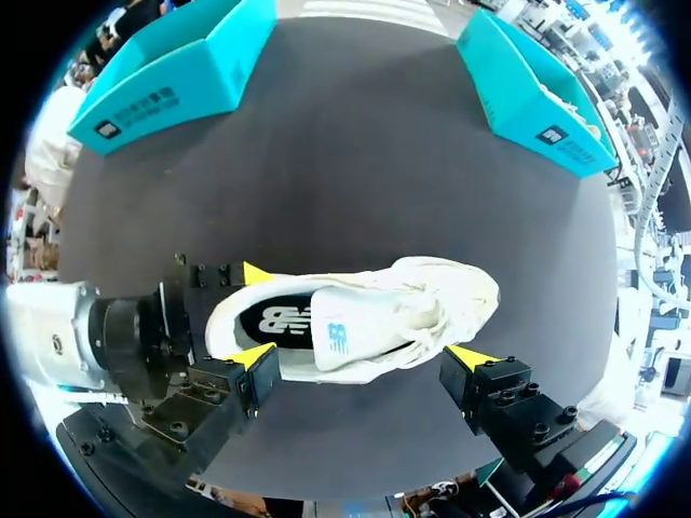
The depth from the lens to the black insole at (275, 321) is 8 inches.
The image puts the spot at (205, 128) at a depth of 9 inches.
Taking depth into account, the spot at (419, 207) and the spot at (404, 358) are 7 inches apart.
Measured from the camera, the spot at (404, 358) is 7 inches away.
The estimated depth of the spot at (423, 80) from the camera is 11 inches.
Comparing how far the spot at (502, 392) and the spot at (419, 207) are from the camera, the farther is the spot at (419, 207).
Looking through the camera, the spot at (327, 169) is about 10 inches away.
